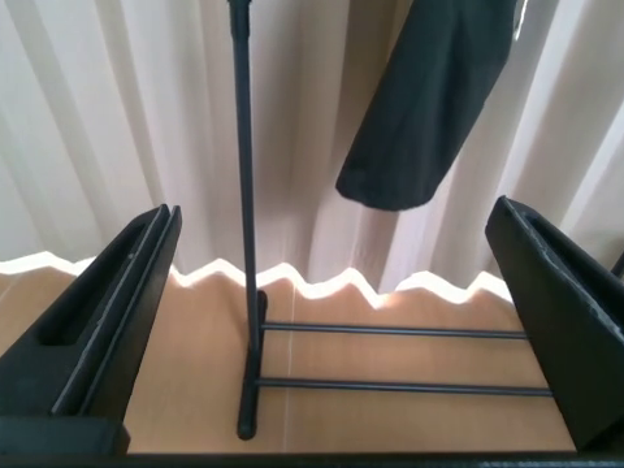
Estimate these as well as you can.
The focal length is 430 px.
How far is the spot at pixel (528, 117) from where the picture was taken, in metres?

0.975

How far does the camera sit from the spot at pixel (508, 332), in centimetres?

127.9

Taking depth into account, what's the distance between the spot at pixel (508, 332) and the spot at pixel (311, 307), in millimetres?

601

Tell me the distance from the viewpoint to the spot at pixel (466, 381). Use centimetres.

114.5

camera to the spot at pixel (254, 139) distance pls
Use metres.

1.053

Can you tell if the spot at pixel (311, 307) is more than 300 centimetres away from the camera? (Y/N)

N

